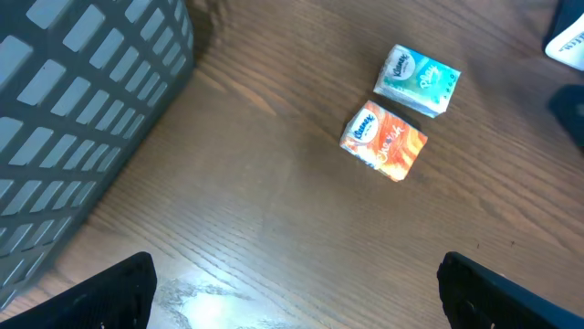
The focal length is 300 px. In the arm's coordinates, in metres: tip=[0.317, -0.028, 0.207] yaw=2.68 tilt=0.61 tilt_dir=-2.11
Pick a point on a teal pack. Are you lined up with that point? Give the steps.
Teal pack: pixel (416, 81)
Going straight down, the gripper lands at: (281, 229)
Error right in the picture ~ 0.138 m
Error up in the picture ~ 0.152 m
Picture right, in the arm's axes = (cos(yaw), sin(yaw)) = (cos(2.68), sin(2.68)) = (-0.895, 0.445)
Picture up, in the arm's axes = (-sin(yaw), cos(yaw)) = (-0.445, -0.895)
Move = error right * picture right + error up * picture up = 0.138 * (-0.895, 0.445) + 0.152 * (-0.445, -0.895) = (-0.191, -0.075) m
Target = tip + move = (0.317, -0.028) + (-0.191, -0.075) = (0.126, -0.103) m
Length of the move = sqrt((-0.191)**2 + (-0.075)**2) = 0.205 m
Lined up (within 0.02 m)? 0.205 >= 0.02, so no
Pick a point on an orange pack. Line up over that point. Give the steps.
Orange pack: pixel (380, 140)
Going straight down, the gripper lands at: (281, 229)
Error right in the picture ~ 0.098 m
Error up in the picture ~ 0.090 m
Picture right, in the arm's axes = (cos(yaw), sin(yaw)) = (cos(2.68), sin(2.68)) = (-0.895, 0.445)
Picture up, in the arm's axes = (-sin(yaw), cos(yaw)) = (-0.445, -0.895)
Move = error right * picture right + error up * picture up = 0.098 * (-0.895, 0.445) + 0.090 * (-0.445, -0.895) = (-0.128, -0.037) m
Target = tip + move = (0.317, -0.028) + (-0.128, -0.037) = (0.189, -0.065) m
Length of the move = sqrt((-0.128)**2 + (-0.037)**2) = 0.133 m
Already lined up (within 0.02 m)? 0.133 >= 0.02, so no
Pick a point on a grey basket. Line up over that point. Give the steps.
Grey basket: pixel (96, 55)
Going straight down, the gripper lands at: (281, 229)
Error right in the picture ~ -0.115 m
Error up in the picture ~ 0.110 m
Picture right, in the arm's axes = (cos(yaw), sin(yaw)) = (cos(2.68), sin(2.68)) = (-0.895, 0.445)
Picture up, in the arm's axes = (-sin(yaw), cos(yaw)) = (-0.445, -0.895)
Move = error right * picture right + error up * picture up = -0.115 * (-0.895, 0.445) + 0.110 * (-0.445, -0.895) = (0.054, -0.150) m
Target = tip + move = (0.317, -0.028) + (0.054, -0.150) = (0.371, -0.178) m
Length of the move = sqrt(0.054**2 + (-0.150)**2) = 0.159 m
Already lined up (within 0.02 m)? 0.159 >= 0.02, so no
